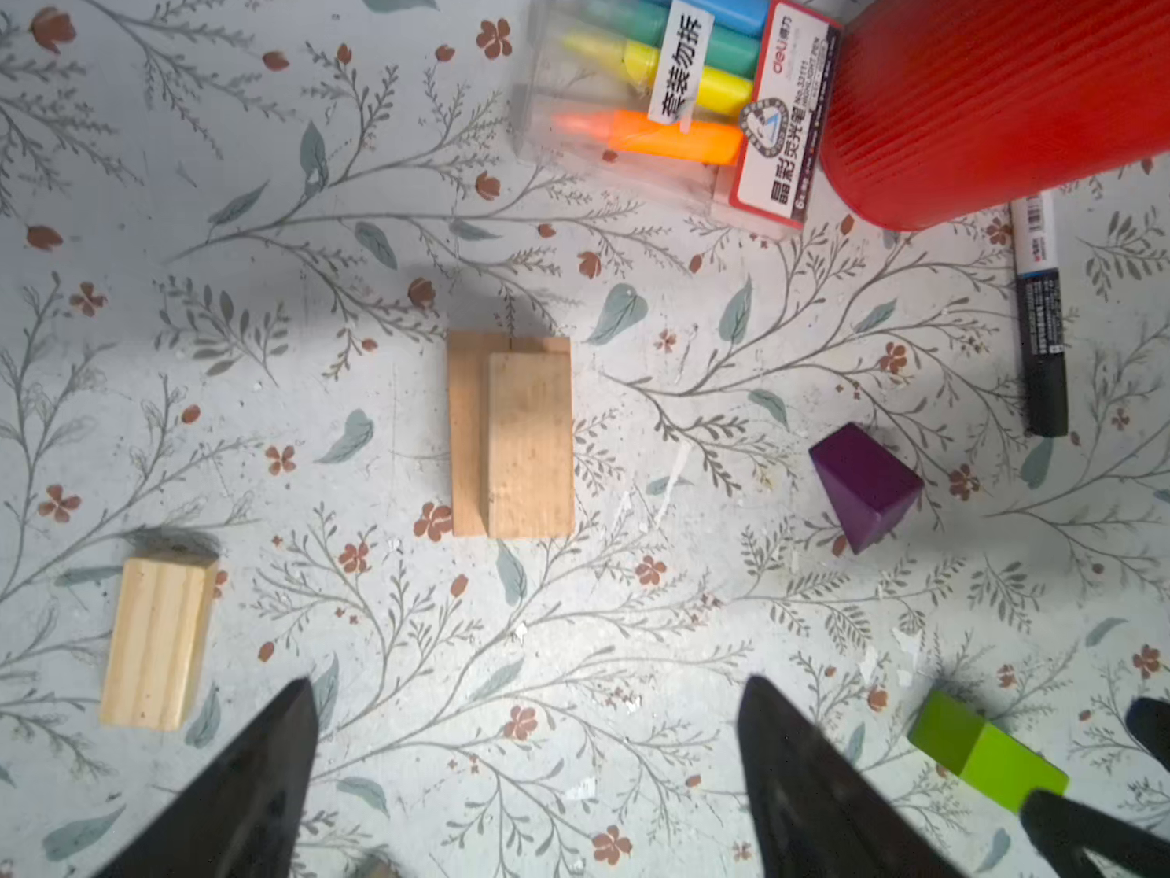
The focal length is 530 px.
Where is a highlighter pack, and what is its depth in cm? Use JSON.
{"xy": [680, 69], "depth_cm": 23.0}
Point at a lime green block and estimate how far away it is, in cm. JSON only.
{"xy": [953, 735], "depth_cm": 26.4}
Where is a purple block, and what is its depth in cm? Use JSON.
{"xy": [874, 486], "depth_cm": 24.8}
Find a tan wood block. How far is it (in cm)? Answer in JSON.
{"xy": [167, 588], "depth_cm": 20.4}
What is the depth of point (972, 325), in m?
0.283
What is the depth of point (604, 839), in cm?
25.2
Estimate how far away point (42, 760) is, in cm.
21.0
